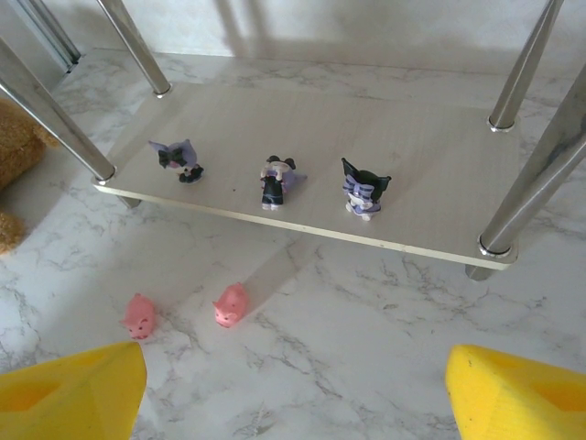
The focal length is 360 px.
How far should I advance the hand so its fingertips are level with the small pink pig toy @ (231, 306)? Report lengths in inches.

9.8

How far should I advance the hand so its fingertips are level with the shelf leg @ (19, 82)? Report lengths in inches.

11.5

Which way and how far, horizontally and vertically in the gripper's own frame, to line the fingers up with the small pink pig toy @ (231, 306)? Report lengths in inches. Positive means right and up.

[-2.8, -6.9]

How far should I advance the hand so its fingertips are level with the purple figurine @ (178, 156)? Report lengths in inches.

12.3

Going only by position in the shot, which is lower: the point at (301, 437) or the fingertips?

the point at (301, 437)

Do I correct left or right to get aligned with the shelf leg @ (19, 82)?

left

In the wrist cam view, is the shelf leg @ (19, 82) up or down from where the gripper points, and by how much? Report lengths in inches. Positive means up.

2.0

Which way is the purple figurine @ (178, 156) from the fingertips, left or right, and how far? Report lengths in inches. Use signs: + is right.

-5.0

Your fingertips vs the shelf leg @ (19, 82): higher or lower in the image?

lower

